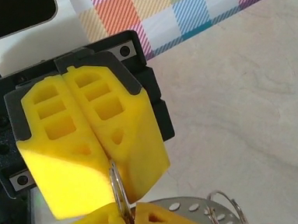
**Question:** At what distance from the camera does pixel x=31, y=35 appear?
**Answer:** 5.9in

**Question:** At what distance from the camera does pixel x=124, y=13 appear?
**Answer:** 28.8in

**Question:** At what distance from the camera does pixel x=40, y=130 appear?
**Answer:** 4.1in

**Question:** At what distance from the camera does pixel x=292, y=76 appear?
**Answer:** 21.0in

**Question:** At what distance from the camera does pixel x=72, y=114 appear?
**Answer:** 4.3in

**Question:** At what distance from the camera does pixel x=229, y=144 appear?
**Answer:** 18.6in

